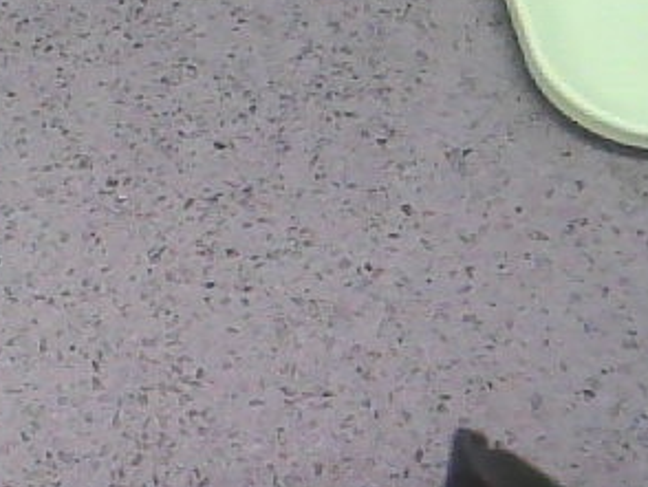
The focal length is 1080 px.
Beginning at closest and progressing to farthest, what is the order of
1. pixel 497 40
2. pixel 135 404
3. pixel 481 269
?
pixel 135 404 < pixel 481 269 < pixel 497 40

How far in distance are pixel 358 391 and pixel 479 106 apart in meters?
0.094

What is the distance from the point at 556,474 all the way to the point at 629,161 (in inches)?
3.69

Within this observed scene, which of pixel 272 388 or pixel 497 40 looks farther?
pixel 497 40

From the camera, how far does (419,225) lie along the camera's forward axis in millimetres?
289

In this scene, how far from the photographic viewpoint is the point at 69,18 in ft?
1.021

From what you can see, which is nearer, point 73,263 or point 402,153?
point 73,263

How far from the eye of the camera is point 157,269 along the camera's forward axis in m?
0.273

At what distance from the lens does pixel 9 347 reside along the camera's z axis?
0.257 meters

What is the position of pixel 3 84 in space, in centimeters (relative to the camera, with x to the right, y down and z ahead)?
(-9.0, -4.5, 29.7)

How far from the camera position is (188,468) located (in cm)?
24.7

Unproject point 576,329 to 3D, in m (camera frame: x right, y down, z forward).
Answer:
(0.062, 0.021, 0.279)

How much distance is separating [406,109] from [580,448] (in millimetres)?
103

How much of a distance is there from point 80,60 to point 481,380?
14.1 cm

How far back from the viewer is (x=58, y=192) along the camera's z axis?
28.0 cm

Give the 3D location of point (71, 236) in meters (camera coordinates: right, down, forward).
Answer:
(-0.065, -0.002, 0.274)

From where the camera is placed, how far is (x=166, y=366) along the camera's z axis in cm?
25.9

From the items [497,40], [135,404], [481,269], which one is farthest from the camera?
[497,40]

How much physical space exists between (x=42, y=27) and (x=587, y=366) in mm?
175

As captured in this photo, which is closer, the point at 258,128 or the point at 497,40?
the point at 258,128

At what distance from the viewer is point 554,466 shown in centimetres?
26.0

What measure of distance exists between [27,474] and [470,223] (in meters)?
0.130

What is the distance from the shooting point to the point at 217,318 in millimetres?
268
